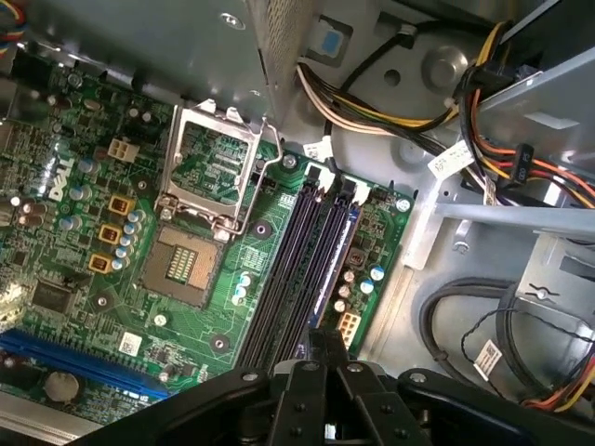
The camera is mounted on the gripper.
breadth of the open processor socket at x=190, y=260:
0.041 meters.
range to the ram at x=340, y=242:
0.197 meters.
